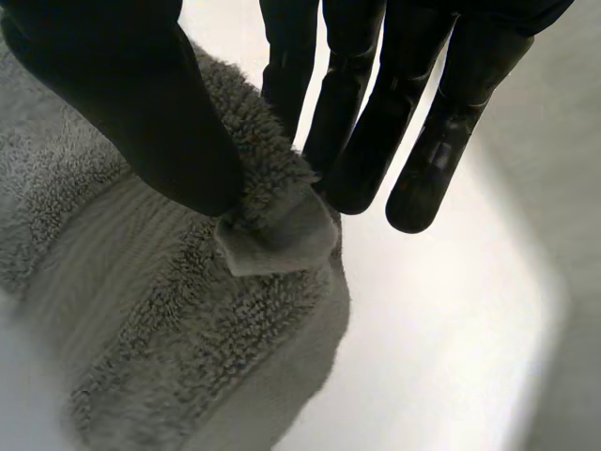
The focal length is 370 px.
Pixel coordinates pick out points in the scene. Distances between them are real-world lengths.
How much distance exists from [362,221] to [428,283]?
0.09m

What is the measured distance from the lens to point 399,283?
0.32 meters

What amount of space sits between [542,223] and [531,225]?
44 millimetres

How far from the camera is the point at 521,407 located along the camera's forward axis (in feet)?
1.24

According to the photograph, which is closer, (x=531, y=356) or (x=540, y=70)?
(x=531, y=356)

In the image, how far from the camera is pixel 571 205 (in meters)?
0.55

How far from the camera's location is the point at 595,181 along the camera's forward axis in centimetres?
51.6

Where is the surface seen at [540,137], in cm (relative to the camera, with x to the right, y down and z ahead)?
(35.9, -12.5, 54.2)

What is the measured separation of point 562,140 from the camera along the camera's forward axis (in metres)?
0.53

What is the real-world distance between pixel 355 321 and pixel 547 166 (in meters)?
0.45

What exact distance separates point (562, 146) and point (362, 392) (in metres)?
0.48

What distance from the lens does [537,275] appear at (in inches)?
19.05

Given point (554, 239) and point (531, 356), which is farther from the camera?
point (554, 239)

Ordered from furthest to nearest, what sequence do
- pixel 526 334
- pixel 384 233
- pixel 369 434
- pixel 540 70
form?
pixel 540 70 → pixel 526 334 → pixel 384 233 → pixel 369 434

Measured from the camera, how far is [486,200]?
1.580 feet

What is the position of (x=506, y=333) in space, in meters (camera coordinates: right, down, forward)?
(0.224, 0.118, 0.393)

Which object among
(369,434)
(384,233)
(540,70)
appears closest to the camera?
(369,434)

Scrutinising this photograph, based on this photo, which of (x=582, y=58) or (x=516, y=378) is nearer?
(x=516, y=378)

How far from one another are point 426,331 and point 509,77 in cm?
42.7

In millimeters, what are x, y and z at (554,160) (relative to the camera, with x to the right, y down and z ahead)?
(379, -92, 540)

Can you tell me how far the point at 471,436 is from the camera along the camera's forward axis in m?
0.33

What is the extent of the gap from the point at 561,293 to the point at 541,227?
105 millimetres

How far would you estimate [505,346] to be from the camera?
1.261 ft
